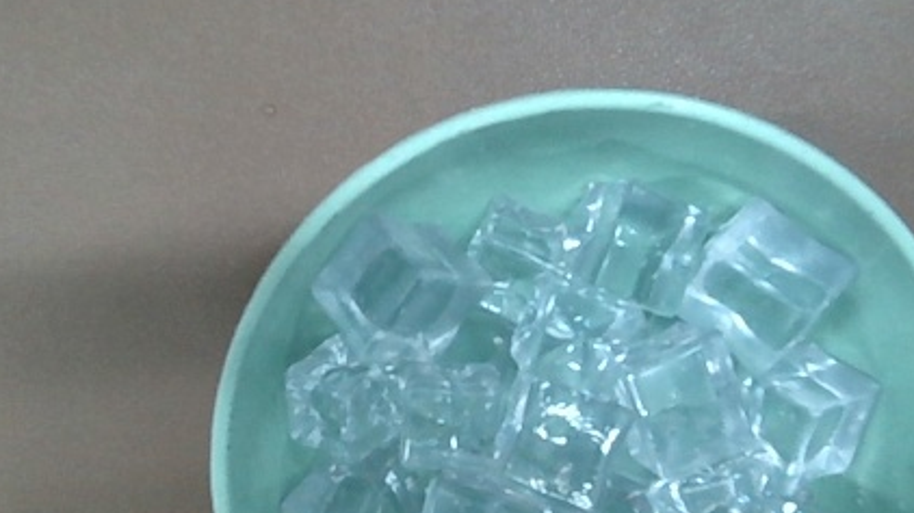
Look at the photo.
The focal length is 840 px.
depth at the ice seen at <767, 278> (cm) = 15
